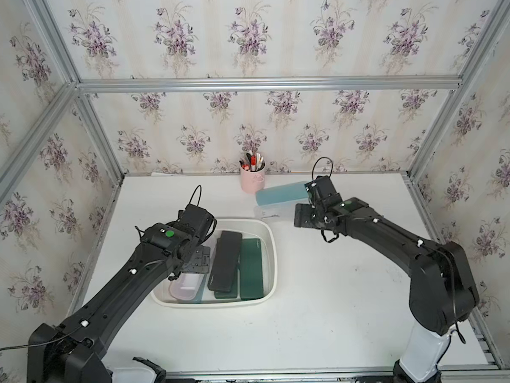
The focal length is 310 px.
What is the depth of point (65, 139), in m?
0.92
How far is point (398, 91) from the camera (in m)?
1.02
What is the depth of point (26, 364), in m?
0.41
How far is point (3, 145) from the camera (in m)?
0.71
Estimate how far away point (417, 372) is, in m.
0.62
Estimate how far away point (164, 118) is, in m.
1.08
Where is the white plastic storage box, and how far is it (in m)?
(243, 257), 0.974 m
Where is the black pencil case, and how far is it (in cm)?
(224, 263), 92.8 cm
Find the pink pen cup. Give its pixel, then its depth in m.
(251, 181), 1.116 m
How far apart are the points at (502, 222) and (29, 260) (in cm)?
126.8
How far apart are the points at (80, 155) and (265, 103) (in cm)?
63.7
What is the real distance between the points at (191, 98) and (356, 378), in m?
0.95
